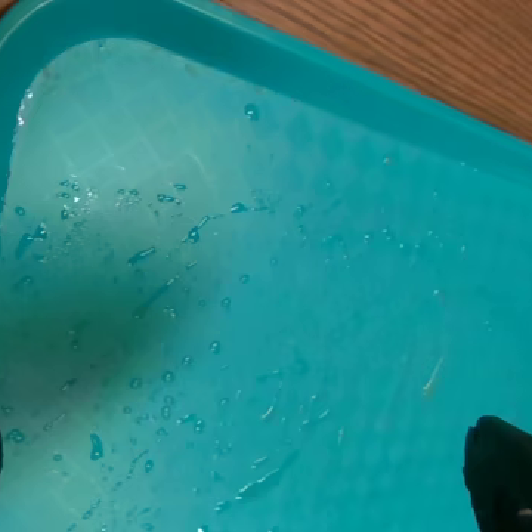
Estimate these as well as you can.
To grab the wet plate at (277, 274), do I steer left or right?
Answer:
right
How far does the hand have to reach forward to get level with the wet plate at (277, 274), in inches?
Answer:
4.2
